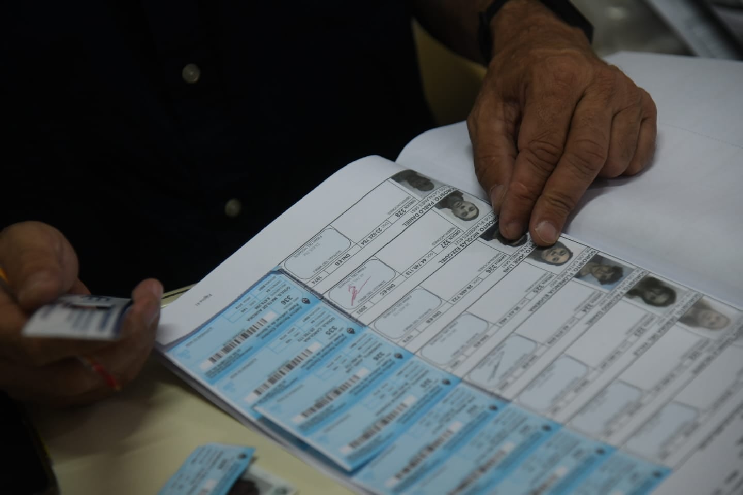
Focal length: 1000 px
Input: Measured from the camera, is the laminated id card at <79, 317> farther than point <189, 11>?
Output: no
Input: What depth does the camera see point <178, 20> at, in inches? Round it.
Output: Maybe 40 inches.
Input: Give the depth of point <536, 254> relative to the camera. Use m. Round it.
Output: Somewhere near 0.86 metres.
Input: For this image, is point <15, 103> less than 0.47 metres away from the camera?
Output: no
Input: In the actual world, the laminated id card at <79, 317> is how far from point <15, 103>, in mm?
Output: My estimate is 403 millimetres.
